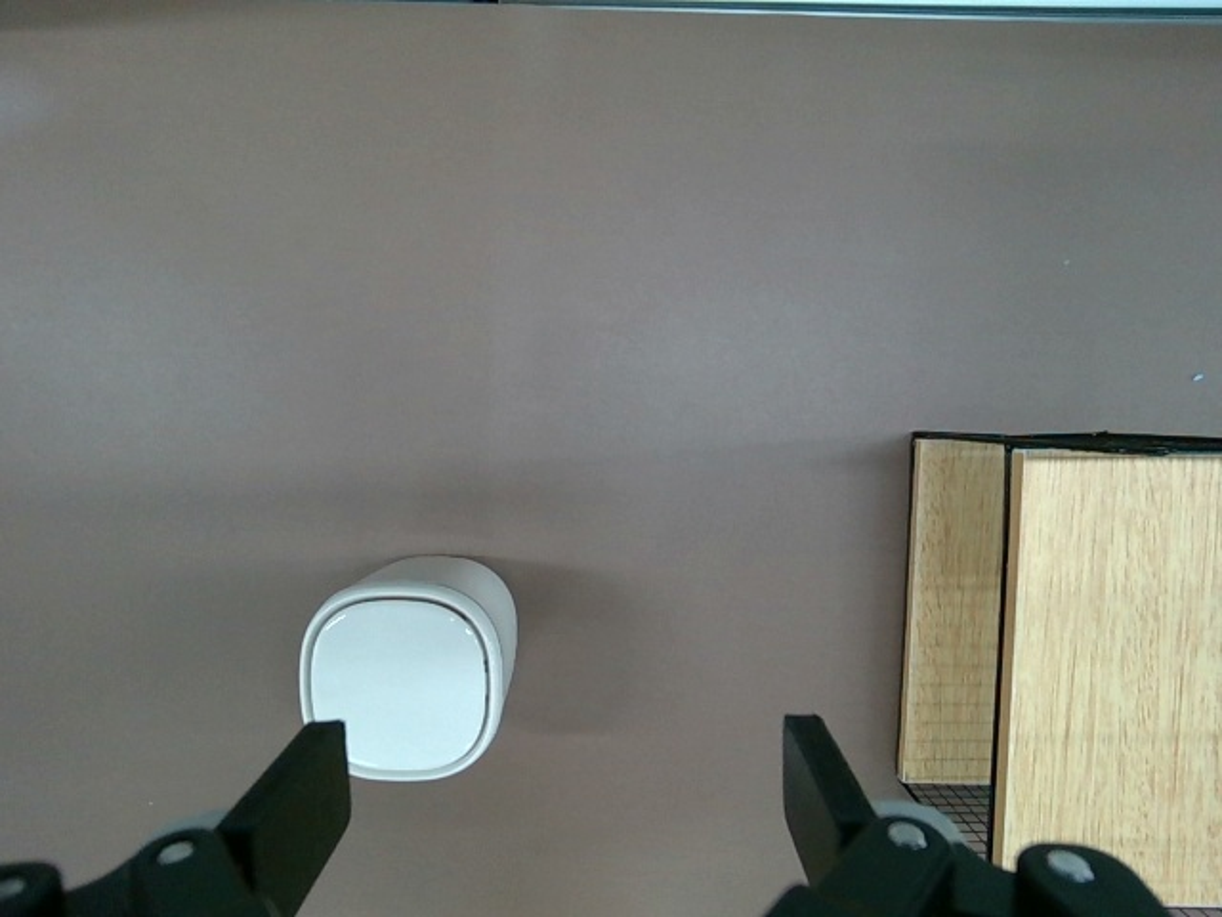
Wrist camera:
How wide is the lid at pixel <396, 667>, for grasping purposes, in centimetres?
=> Approximately 11.7 cm.
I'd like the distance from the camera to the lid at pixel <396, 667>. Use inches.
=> Close to 18.5 in.
